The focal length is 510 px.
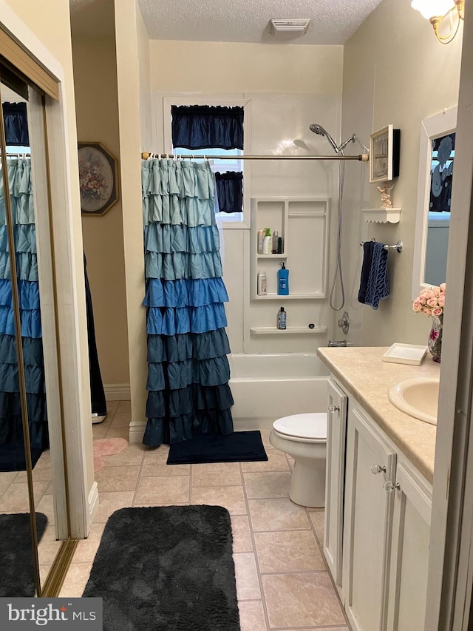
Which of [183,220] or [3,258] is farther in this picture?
[183,220]

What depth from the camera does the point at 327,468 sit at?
215 cm

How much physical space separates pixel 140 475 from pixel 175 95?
2.73 m

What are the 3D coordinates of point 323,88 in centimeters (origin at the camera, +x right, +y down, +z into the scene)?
(67, -175, 394)

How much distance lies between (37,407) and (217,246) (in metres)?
1.72

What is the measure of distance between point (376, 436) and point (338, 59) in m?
3.33

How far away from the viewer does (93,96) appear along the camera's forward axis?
12.7 ft

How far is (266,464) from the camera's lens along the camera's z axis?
3.16 metres

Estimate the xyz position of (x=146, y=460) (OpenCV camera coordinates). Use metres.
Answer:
(-0.57, 0.91, 3.22)

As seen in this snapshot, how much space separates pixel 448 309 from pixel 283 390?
9.43 feet

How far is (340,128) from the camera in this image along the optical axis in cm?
399

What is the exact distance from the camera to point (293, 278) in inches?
165

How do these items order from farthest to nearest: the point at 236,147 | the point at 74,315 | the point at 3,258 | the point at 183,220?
the point at 236,147
the point at 183,220
the point at 74,315
the point at 3,258

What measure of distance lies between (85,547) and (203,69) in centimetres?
329

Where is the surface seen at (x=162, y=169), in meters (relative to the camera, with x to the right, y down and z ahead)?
(-0.46, -0.91, 3.19)

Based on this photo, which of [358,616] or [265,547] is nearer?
[358,616]

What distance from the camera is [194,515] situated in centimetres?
260

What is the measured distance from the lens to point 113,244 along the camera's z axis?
4.07 m

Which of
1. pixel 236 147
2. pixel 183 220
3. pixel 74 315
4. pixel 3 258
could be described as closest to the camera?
pixel 3 258

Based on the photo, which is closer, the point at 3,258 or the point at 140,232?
the point at 3,258

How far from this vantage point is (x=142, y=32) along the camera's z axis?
3.37 metres

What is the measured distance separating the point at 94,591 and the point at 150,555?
30cm

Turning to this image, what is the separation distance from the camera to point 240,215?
13.3 ft
